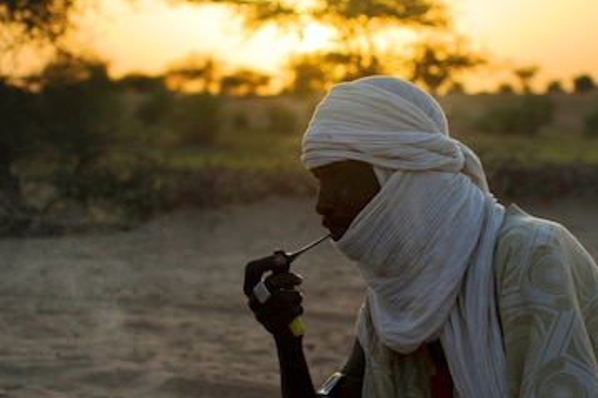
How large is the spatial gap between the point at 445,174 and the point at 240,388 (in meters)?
3.64

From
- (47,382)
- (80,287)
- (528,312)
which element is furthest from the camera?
(80,287)

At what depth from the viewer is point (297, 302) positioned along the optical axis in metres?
2.40

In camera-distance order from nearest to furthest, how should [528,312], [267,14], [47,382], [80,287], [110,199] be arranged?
[528,312]
[47,382]
[80,287]
[110,199]
[267,14]

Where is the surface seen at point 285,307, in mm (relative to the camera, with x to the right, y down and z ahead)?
(-34, 284, 2393)

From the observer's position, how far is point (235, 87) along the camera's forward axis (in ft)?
160

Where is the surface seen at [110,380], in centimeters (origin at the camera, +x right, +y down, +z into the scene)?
(-118, 114, 576)

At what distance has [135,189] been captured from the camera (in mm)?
12378

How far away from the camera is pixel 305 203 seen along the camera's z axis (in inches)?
480

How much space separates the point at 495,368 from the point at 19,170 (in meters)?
12.1

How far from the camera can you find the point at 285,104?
142ft

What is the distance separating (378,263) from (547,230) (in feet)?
1.34

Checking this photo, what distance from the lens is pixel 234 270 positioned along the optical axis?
10042 millimetres

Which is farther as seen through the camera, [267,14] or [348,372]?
[267,14]

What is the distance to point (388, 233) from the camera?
2159mm

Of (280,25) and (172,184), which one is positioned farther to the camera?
(280,25)

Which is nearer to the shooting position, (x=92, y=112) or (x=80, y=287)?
(x=80, y=287)

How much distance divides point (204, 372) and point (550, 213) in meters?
7.11

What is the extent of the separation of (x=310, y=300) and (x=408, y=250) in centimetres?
634

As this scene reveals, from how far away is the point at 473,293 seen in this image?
2071mm

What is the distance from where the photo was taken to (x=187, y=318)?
25.3ft

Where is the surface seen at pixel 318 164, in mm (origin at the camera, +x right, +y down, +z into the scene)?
(50, -87, 2279)

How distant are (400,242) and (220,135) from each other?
30544 millimetres
